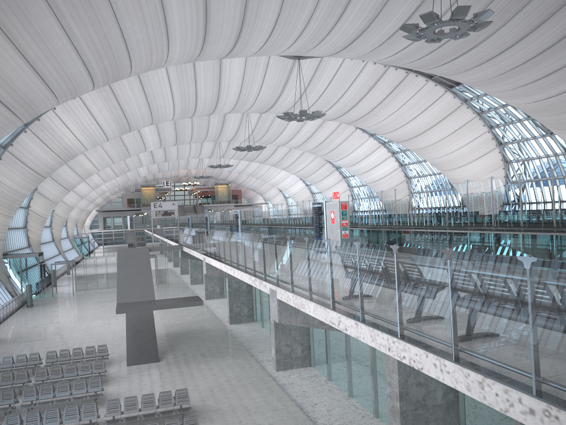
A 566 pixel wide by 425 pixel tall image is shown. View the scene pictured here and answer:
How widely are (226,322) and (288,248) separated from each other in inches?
893

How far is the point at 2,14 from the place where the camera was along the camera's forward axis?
19310mm

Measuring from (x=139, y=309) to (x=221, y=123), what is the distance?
42.4 meters

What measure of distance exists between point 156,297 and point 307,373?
80.2 feet

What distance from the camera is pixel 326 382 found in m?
19.0

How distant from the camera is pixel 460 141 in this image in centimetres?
5019

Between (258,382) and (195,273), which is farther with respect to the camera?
(195,273)

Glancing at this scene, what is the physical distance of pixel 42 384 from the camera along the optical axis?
57.1ft

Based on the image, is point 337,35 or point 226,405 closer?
point 226,405

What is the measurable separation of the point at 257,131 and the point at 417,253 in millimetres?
59518

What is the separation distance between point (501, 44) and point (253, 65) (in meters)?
18.8

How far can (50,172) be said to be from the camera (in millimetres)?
41828

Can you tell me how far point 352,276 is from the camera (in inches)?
262

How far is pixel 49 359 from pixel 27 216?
126ft

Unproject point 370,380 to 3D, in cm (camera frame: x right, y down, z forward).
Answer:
(282, 543, 1588)

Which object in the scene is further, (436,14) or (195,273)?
(195,273)

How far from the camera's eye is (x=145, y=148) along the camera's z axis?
6094 cm

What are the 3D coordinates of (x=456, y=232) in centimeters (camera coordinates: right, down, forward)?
(420, 48, 1189)

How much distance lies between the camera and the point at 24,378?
19118 mm

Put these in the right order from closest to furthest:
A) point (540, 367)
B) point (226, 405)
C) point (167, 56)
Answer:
point (540, 367), point (226, 405), point (167, 56)

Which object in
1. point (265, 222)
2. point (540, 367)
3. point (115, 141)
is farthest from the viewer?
point (115, 141)

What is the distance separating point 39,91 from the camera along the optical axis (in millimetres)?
23627

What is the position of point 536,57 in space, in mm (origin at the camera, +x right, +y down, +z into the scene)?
(16226, -9870, 31316)
